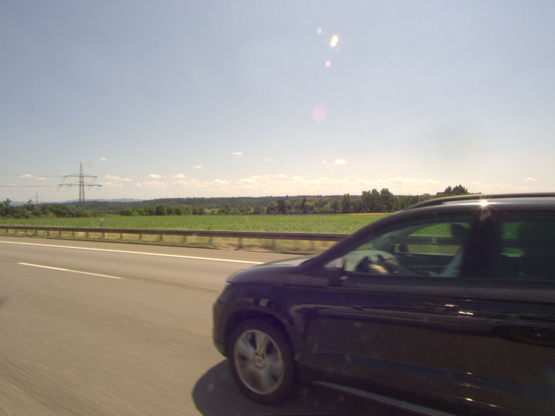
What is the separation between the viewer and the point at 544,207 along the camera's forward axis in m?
2.22

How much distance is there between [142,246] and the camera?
58.4ft

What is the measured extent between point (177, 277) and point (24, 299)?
3.06 metres

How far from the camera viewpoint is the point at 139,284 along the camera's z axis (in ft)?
25.5

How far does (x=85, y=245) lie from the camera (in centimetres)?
1862

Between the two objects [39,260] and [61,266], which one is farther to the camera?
[39,260]

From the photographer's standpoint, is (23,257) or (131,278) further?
(23,257)

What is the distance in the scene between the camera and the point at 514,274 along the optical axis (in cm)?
303

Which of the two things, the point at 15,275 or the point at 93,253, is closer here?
the point at 15,275

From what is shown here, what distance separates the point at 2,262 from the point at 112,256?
10.5ft

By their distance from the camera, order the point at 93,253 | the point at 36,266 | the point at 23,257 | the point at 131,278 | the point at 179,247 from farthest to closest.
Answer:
the point at 179,247 > the point at 93,253 > the point at 23,257 > the point at 36,266 > the point at 131,278

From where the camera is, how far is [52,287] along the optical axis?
761 centimetres

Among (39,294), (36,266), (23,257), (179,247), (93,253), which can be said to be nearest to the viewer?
(39,294)

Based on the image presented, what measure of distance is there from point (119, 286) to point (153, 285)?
0.71m

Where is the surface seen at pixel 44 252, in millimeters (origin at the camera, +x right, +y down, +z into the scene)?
(-9825, 1827, 15049)

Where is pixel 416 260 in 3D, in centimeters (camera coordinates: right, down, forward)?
(129, 47, 306)

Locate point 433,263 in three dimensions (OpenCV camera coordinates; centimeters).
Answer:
(142, 49, 300)

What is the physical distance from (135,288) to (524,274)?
684 cm

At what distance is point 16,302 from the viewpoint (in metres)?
6.28

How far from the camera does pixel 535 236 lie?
185 cm

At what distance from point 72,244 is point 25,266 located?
351 inches

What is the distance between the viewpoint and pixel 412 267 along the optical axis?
8.63 ft

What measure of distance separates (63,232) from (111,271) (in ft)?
69.2
